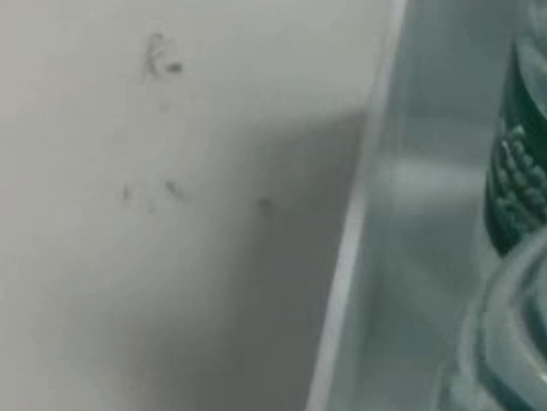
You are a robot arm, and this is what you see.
how far away is pixel (x=481, y=29) from the camera in this shot
Report lengths in inches. Just the number.
Answer: 12.2
closer to camera: pixel (x=408, y=150) or pixel (x=535, y=63)?
Answer: pixel (x=535, y=63)
what is distance of pixel (x=9, y=162) to the camera
Report lengths in inches. Just the number.
Answer: 14.0
Could you tell me how far apart pixel (x=408, y=150) and pixel (x=9, y=162) really are? Report lengths in inches. Just the number.
Answer: 4.4
